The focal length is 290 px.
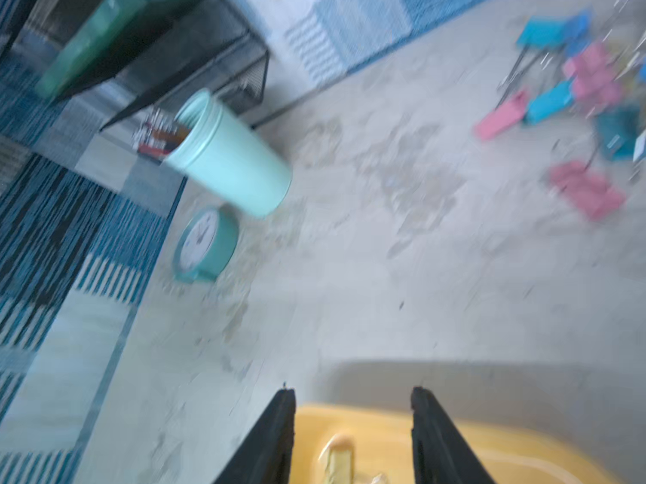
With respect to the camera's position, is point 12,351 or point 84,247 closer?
point 12,351

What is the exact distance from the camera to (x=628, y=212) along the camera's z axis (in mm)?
200

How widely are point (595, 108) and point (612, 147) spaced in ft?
0.140

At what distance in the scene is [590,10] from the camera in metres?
0.283

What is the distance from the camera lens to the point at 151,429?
1.484 ft

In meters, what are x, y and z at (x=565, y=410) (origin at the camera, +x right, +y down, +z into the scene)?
(0.167, 0.108, 0.182)

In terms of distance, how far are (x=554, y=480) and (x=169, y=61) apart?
2.539ft

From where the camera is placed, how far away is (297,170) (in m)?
0.496

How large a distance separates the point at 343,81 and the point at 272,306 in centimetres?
38.9

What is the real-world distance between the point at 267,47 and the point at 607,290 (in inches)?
23.38

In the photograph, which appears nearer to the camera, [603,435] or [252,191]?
[603,435]

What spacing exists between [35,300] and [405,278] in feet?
2.195

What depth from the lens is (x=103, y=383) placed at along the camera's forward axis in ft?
2.049

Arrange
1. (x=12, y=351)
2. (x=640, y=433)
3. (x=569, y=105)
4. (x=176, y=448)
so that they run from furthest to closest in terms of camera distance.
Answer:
(x=12, y=351), (x=176, y=448), (x=569, y=105), (x=640, y=433)

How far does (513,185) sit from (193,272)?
1.520 feet

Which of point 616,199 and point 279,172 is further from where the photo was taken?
point 279,172

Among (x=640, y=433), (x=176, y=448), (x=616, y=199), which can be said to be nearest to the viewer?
(x=640, y=433)

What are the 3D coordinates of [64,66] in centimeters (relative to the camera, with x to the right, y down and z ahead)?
(-36.2, -23.2, 45.1)

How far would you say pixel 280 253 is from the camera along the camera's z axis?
43.6 centimetres

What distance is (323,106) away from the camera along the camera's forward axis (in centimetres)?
52.8

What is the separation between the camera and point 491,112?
306 millimetres

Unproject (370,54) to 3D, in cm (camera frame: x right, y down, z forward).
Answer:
(8.8, -31.7, 51.9)

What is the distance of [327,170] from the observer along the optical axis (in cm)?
44.6
